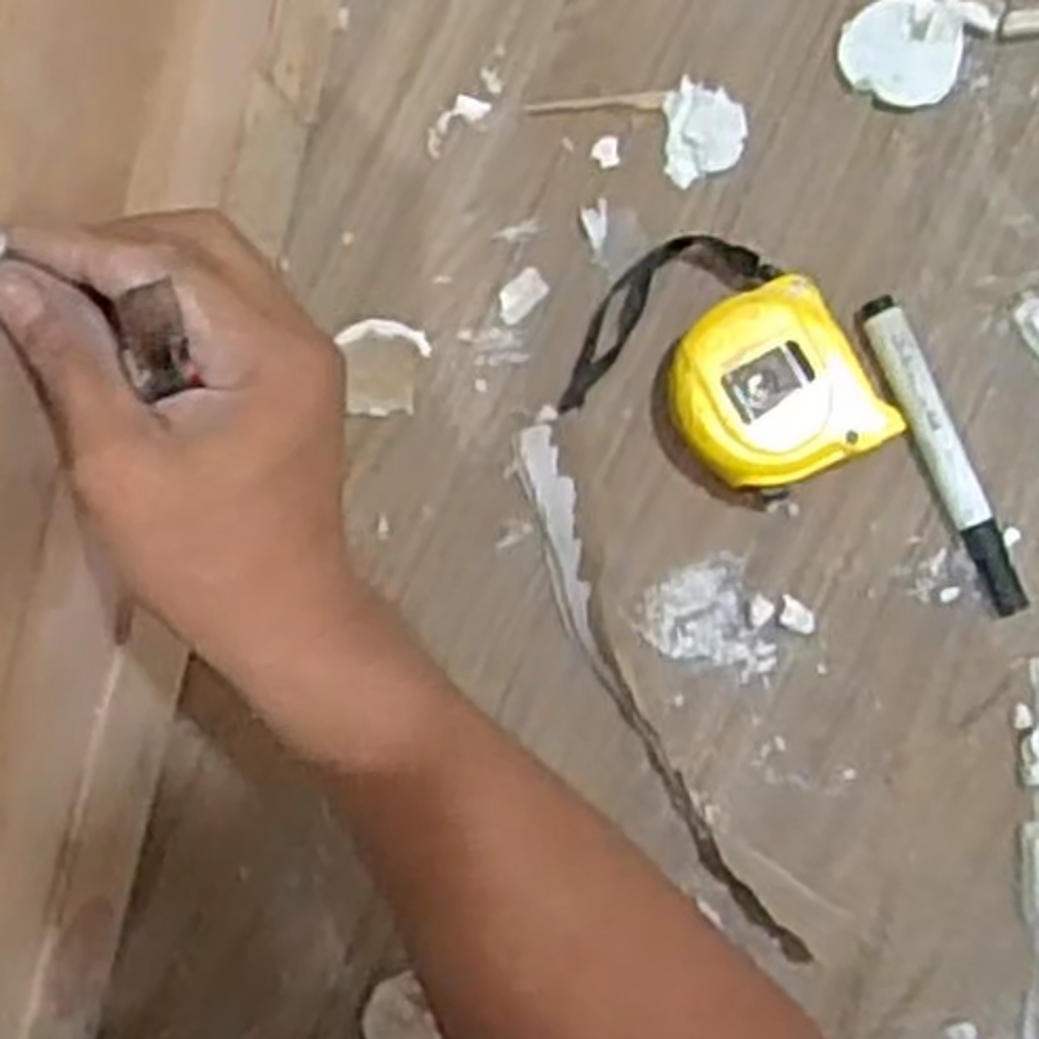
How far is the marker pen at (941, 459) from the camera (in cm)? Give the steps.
Edge pixels: (872, 301), (1016, 616)
Physical span across the line of sight ~ 14.2 cm
Span in pixels = sqrt((1016 - 872)**2 + (616 - 301)**2) = 346 px
Focal length ~ 1450 px
Distance from the camera = focal length * physical span / span in pixels = 1450 * 14.2 / 346 = 59.5 cm
